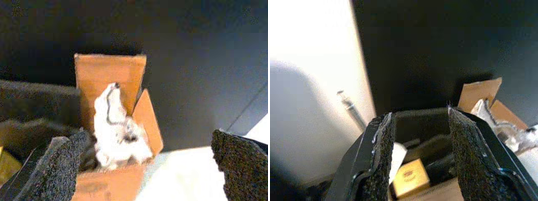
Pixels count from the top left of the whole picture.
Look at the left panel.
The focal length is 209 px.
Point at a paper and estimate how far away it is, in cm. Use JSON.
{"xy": [117, 133], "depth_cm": 46.4}
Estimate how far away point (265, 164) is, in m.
0.071
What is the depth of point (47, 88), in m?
0.451
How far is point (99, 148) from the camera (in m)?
0.467
